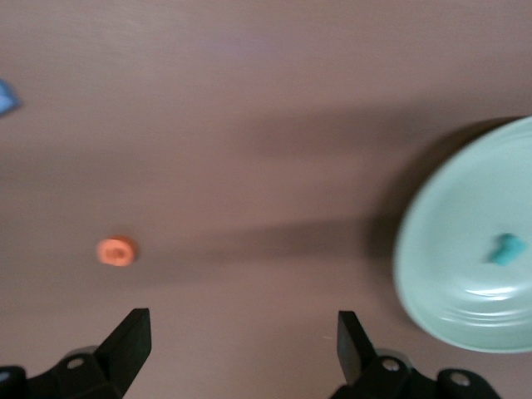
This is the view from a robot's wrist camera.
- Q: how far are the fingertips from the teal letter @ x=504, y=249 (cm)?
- 21.9 centimeters
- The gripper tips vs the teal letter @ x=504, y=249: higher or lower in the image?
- lower
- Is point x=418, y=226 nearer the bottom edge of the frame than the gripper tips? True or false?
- false
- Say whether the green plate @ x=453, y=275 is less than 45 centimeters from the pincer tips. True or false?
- true
